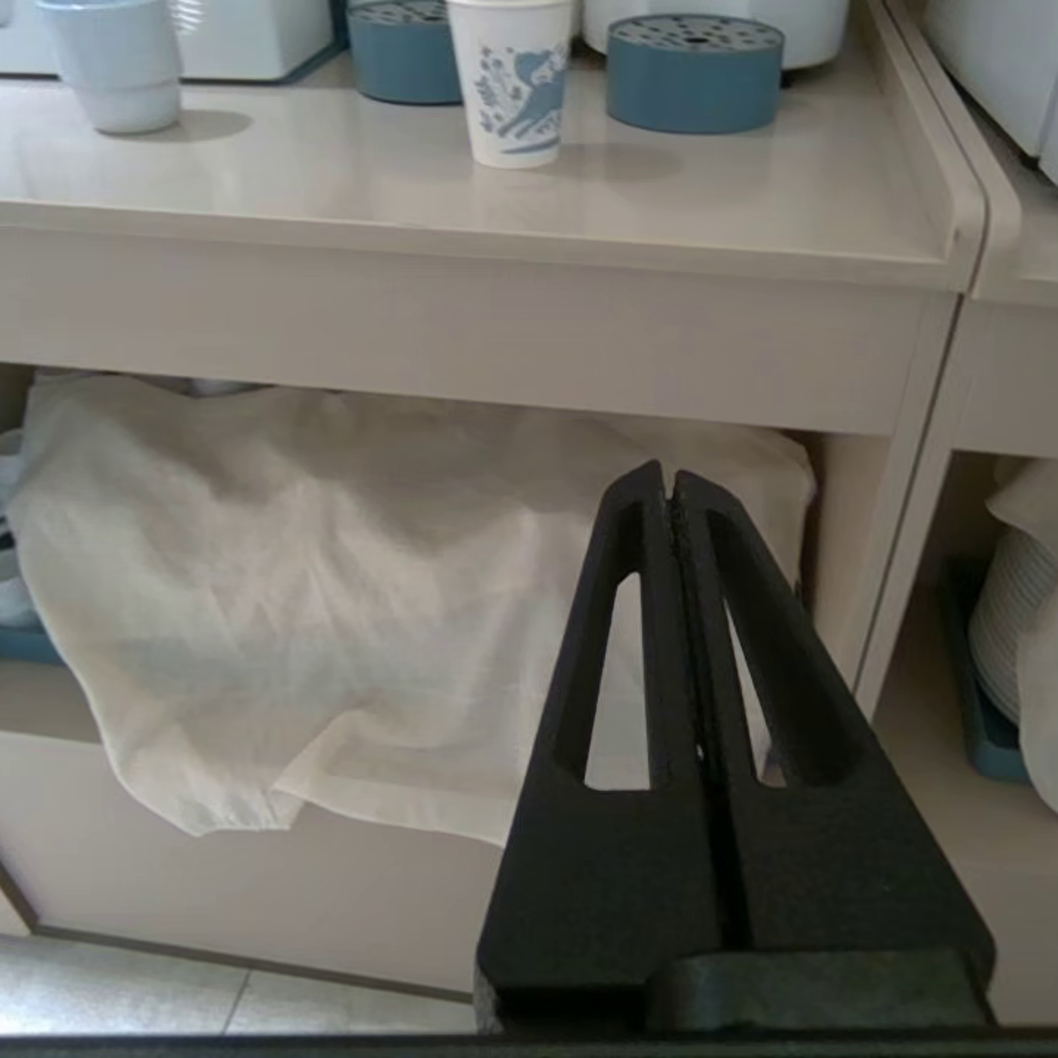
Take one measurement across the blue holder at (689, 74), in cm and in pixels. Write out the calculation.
Physical size ~ 11.2 cm
Edges: (609, 74), (781, 74)
Size in the image = 781 - 609 = 172 px
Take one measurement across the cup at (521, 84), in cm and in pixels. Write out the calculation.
Physical size ~ 5.8 cm
Edges: (462, 84), (565, 84)
Size in the image = 565 - 462 = 103 px
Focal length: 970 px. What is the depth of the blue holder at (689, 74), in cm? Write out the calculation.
Distance = focal length * physical size / size in the image = 970 * 11.2 / 172 = 63.2 cm
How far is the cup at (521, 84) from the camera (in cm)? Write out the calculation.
Distance = focal length * physical size / size in the image = 970 * 5.8 / 103 = 54.6 cm
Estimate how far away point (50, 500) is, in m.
0.854
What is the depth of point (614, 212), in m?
0.520
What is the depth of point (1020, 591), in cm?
80.4
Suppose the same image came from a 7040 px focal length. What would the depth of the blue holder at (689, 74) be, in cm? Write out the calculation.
Distance = focal length * physical size / size in the image = 7040 * 11.2 / 172 = 458.4 cm
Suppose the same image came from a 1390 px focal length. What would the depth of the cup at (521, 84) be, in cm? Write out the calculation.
Distance = focal length * physical size / size in the image = 1390 * 5.8 / 103 = 78.3 cm
